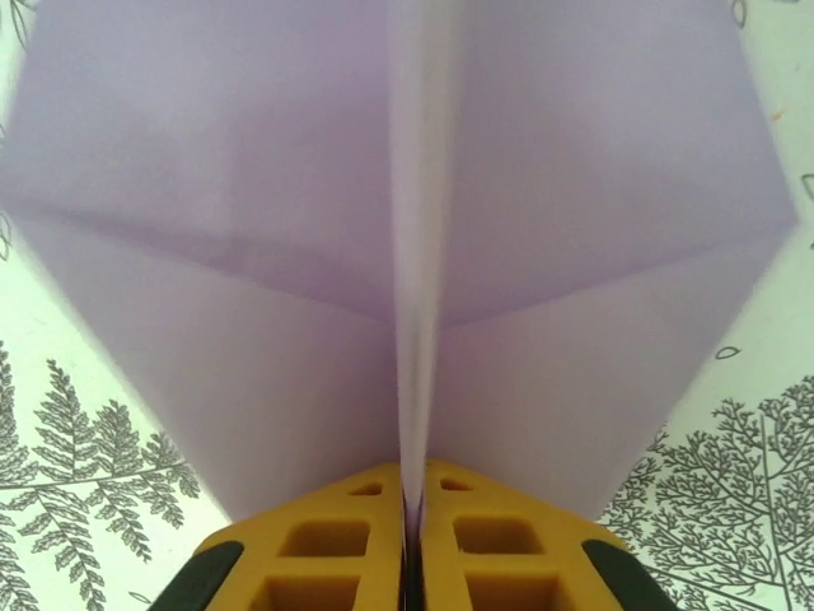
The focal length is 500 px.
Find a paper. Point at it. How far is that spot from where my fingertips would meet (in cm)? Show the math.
Where the fingertips would meet: at (411, 487), depth ≈ 9.4 cm
Paper: at (207, 213), depth ≈ 9.3 cm
Forward = object depth - fingertip depth = 9.3 - 9.4 = -0.1 cm
Right of the fingertips ≈ -3.8 cm
Down from the fingertips ≈ -5.1 cm
Distance = sqrt(forward^2 + right^2 + down^2) = sqrt((-0.1)^2 + (-3.8)^2 + (-5.1)^2) = 6.4 cm
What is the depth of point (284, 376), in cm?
9.8
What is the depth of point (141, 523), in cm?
10.8
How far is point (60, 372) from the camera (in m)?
0.102
